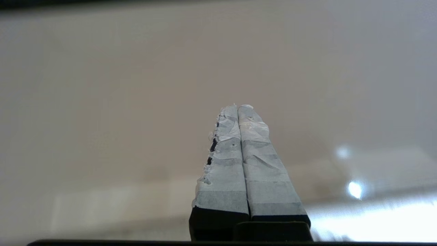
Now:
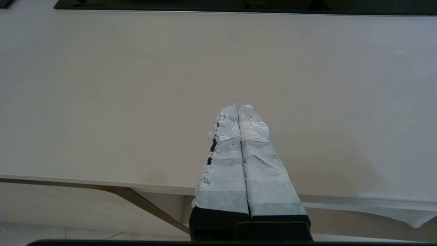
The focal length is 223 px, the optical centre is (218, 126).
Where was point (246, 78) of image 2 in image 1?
[204, 81]
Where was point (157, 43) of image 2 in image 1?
[95, 50]
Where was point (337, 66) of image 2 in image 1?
[299, 52]
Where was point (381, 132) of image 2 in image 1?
[349, 122]
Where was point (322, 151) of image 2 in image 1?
[293, 155]
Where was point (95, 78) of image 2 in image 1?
[25, 107]
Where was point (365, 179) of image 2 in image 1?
[337, 177]
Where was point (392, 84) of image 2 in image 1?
[354, 66]
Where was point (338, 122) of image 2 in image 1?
[306, 118]
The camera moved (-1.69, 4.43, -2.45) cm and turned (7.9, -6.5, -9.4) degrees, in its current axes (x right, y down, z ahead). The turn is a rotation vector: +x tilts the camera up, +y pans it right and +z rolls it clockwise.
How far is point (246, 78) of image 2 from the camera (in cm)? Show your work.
In image 1: (204, 81)
Lens distortion: small
Corrected for the turn = (204, 81) rotated by (-7.9, 6.5, 9.4) degrees = (234, 113)
Shift in y = 113 − 78 = 35 px
Pixels from centre = 113 − 126 = -13 px
Depth = (focal length × move down − pixels from centre × move ahead) / shift = (223 × 4.43 − (-13) × (-2.45)) / 35 = (987.89 − 31.85) / 35 = 956.04 / 35 = 27.3 cm
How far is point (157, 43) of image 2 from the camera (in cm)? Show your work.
In image 1: (95, 50)
Lens distortion: small
Corrected for the turn = (95, 50) rotated by (-7.9, 6.5, 9.4) degrees = (140, 71)
Shift in y = 71 − 43 = 28 px
Pixels from centre = 71 − 126 = -55 px
Depth = (focal length × move down − pixels from centre × move ahead) / shift = (223 × 4.43 − (-55) × (-2.45)) / 28 = (987.89 − 134.75) / 28 = 853.14 / 28 = 30.5 cm
